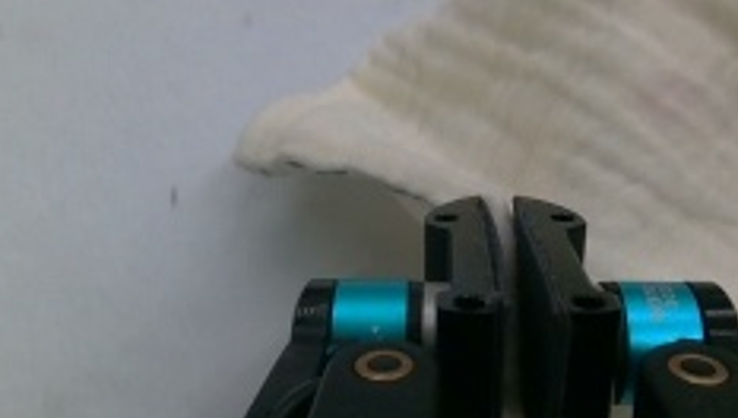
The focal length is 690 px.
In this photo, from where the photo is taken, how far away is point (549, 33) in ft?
0.496

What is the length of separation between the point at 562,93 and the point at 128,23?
0.100 meters

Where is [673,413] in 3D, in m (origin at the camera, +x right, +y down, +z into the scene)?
(0.029, 0.019, 0.062)

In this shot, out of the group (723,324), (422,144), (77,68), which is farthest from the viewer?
(77,68)

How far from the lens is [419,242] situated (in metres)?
0.128

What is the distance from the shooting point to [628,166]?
13.8 cm

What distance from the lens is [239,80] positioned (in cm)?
15.8

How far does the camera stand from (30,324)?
0.436 ft

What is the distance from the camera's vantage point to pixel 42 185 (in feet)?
0.478

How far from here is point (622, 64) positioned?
0.484ft

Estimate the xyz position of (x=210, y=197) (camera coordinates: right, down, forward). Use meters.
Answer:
(-0.032, -0.002, 0.145)

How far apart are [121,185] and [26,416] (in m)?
0.047

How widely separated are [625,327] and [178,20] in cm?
12.8

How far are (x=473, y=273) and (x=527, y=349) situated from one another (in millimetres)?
13

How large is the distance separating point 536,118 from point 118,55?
94 mm

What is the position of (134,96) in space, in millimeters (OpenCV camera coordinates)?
(-51, -24, 156)

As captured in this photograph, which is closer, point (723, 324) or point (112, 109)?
point (723, 324)

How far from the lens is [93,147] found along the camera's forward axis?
15.0cm

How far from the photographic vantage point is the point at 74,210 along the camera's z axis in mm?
143

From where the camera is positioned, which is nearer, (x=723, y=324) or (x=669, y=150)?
(x=723, y=324)

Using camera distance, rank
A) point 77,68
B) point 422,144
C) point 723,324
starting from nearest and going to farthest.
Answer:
point 723,324 < point 422,144 < point 77,68

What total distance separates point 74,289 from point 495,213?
0.082 m
